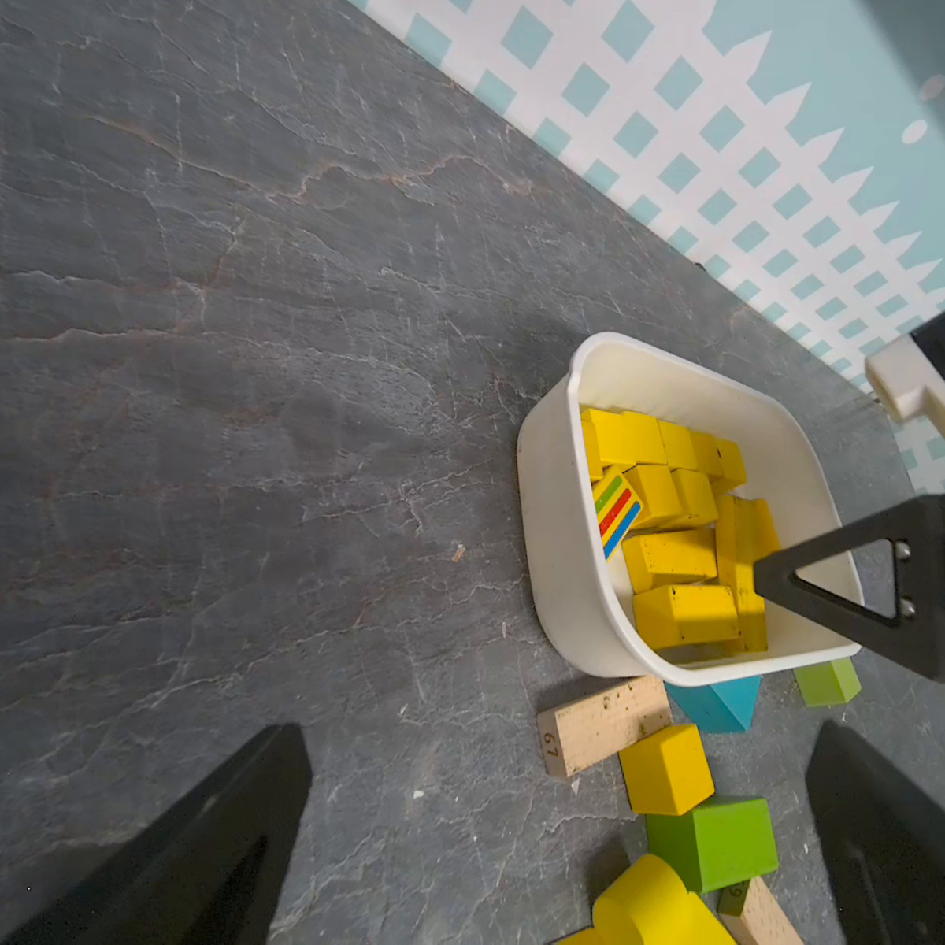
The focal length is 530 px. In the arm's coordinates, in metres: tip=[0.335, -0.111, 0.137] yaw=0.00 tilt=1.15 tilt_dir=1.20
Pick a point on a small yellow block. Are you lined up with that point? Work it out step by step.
Small yellow block: pixel (668, 782)
Where the gripper would land if lowered vertically: (320, 780)
Error right in the image ≈ 0.144 m
Error up in the image ≈ 0.002 m
Image right, in the arm's axes = (cos(yaw), sin(yaw)) = (cos(0.00), sin(0.00)) = (1.000, 0.000)
Image up, in the arm's axes = (-sin(yaw), cos(yaw)) = (0.000, 1.000)
Move = error right × image right + error up × image up = 0.144 × (1.000, 0.000) + 0.002 × (0.000, 1.000) = (0.144, 0.002) m
Goal = tip + move = (0.335, -0.111) + (0.144, 0.002) = (0.479, -0.109) m
Distance to move = √(0.144² + 0.002²) = 0.144 m
Lined up (within 0.02 m)? 0.144 ≥ 0.02, so no
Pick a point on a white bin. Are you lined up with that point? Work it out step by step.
White bin: pixel (621, 376)
Where the gripper would land if lowered vertically: (320, 780)
Error right in the image ≈ 0.110 m
Error up in the image ≈ 0.190 m
Image right, in the arm's axes = (cos(yaw), sin(yaw)) = (cos(0.00), sin(0.00)) = (1.000, 0.000)
Image up, in the arm's axes = (-sin(yaw), cos(yaw)) = (0.000, 1.000)
Move = error right × image right + error up × image up = 0.110 × (1.000, 0.000) + 0.190 × (0.000, 1.000) = (0.110, 0.190) m
Goal = tip + move = (0.335, -0.111) + (0.110, 0.190) = (0.445, 0.079) m
Distance to move = √(0.110² + 0.190²) = 0.220 m
Lined up (within 0.02 m)? 0.220 ≥ 0.02, so no
